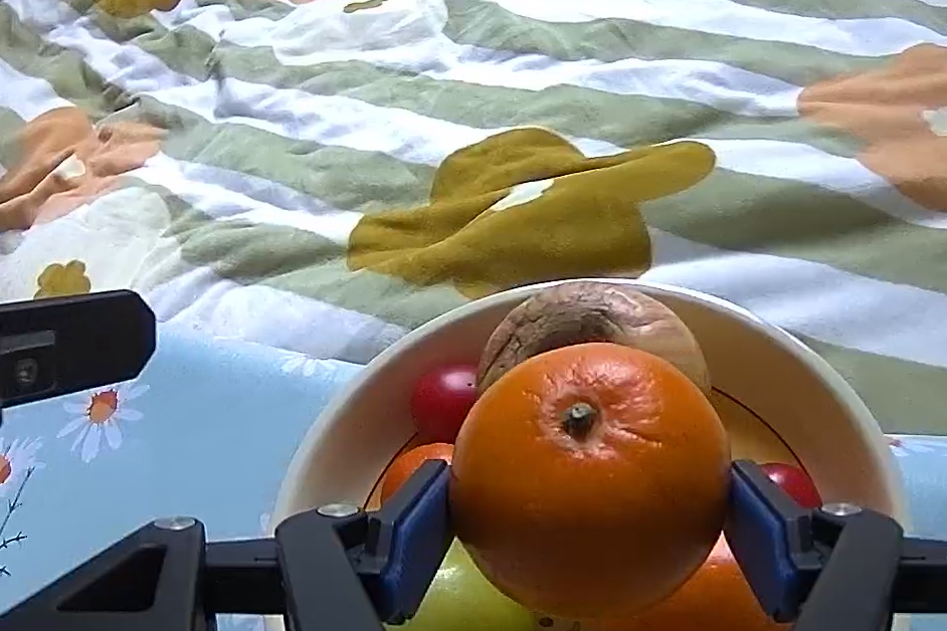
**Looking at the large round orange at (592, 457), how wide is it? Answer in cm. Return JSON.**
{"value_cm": 4.6}

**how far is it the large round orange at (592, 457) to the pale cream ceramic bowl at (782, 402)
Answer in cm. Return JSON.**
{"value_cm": 14.6}

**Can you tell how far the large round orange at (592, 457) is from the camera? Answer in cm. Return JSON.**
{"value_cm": 11.7}

